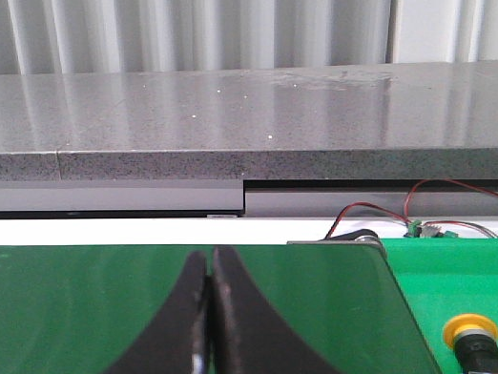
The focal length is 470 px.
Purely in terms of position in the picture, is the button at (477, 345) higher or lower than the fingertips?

lower

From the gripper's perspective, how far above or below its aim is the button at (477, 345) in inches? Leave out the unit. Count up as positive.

-6.7

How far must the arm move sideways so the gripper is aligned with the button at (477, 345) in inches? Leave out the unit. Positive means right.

7.3

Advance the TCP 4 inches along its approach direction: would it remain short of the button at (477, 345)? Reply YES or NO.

YES

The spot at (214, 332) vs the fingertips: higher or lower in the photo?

lower

